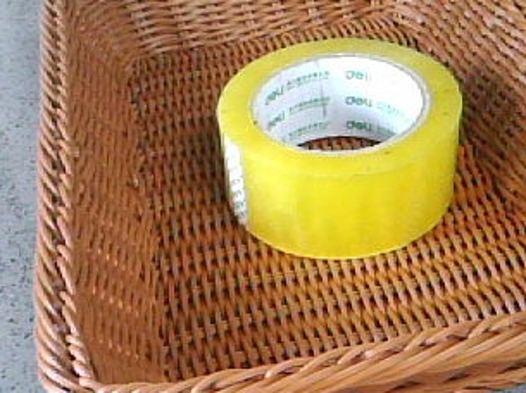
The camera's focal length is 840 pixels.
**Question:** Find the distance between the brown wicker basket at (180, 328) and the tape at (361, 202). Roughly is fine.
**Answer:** 9 cm

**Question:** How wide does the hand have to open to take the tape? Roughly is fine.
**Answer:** 10 cm

